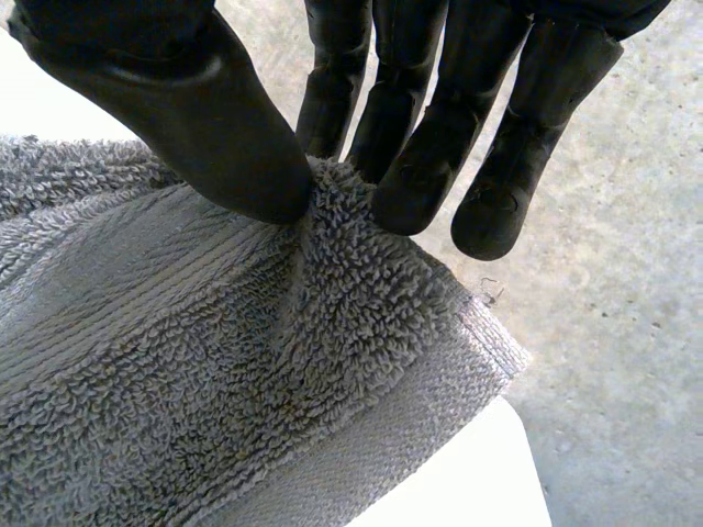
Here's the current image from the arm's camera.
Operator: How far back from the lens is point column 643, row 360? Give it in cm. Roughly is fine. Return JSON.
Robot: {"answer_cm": 66}
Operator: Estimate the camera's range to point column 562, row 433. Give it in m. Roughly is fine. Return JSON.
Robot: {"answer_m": 0.72}
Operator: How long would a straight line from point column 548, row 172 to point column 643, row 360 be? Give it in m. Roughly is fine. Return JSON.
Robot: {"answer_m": 0.33}
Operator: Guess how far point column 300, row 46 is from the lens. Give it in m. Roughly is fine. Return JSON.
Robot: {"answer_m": 0.66}
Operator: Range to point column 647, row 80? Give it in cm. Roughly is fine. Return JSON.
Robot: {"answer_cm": 58}
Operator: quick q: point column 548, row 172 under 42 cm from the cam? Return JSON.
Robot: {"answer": false}
